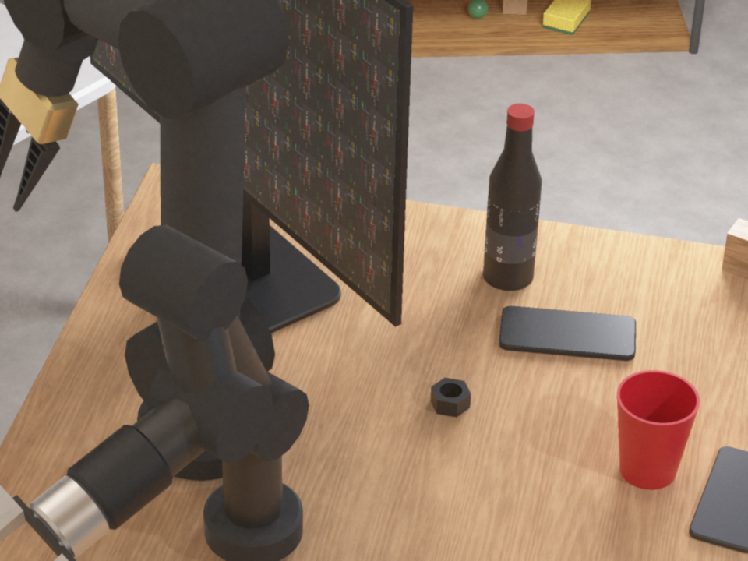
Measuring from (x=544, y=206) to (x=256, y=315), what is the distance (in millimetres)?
1563

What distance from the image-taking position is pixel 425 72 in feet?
12.901

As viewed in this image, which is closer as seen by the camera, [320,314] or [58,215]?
[320,314]

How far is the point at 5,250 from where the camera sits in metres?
3.468

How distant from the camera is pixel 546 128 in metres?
3.788

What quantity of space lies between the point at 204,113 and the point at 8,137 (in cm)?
44.3

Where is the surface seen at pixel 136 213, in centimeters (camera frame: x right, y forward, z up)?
(-28.8, 249.9, 8.2)

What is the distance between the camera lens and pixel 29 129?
2.174 meters

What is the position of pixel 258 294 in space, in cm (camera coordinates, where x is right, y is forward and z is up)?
(-13.3, 236.4, -1.6)

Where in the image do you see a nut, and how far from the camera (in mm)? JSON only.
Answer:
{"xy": [449, 391], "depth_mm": 2241}

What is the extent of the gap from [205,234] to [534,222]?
0.520m

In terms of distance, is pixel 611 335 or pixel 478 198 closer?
pixel 611 335

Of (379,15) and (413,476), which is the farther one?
(413,476)

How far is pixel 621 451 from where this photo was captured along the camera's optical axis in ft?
6.990

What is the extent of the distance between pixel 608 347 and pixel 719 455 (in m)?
0.202

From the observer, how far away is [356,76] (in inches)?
78.98

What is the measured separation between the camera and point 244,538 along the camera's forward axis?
6.634ft

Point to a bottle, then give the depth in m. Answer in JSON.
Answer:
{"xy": [513, 206], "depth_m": 2.319}

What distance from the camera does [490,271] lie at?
2.390 metres
